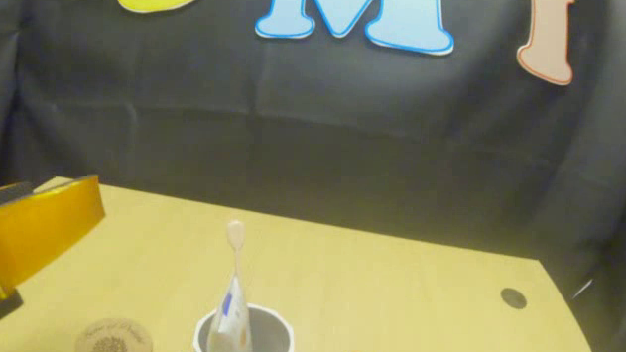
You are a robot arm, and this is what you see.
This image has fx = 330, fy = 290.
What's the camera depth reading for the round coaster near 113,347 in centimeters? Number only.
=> 22.2
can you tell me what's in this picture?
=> a light wooden desk with a toothbrush standing in a white cup and a round coaster beside it, in front of a dark cloth with big colourful letters on it.
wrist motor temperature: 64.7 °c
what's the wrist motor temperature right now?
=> the wrist motor is at 64.7 °c.
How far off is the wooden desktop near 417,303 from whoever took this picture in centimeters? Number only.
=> 37.1
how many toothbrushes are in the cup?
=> just one
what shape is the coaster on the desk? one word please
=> round
